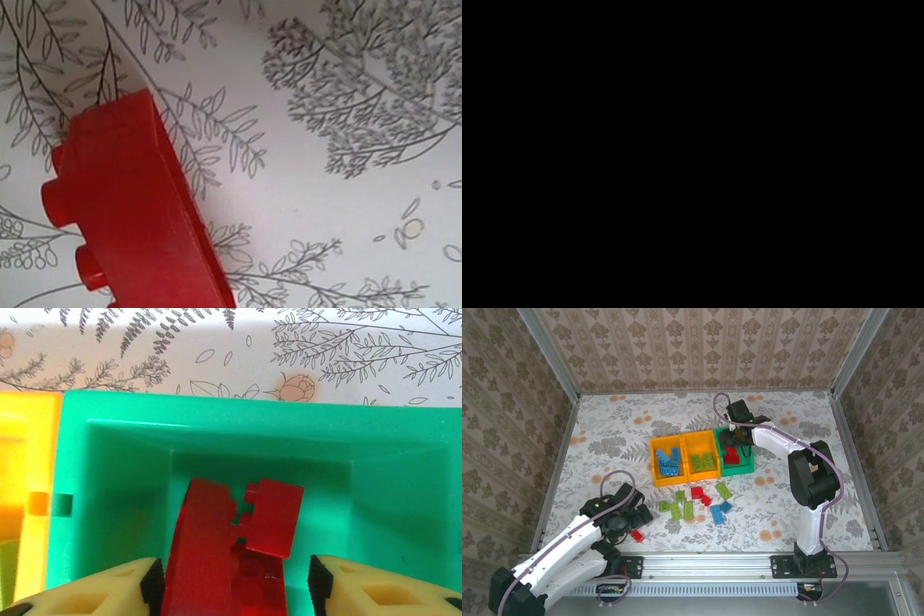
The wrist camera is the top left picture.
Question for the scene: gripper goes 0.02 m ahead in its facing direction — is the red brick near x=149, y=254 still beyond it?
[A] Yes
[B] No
B
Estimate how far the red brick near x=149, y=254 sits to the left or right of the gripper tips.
Left by 1.2 cm
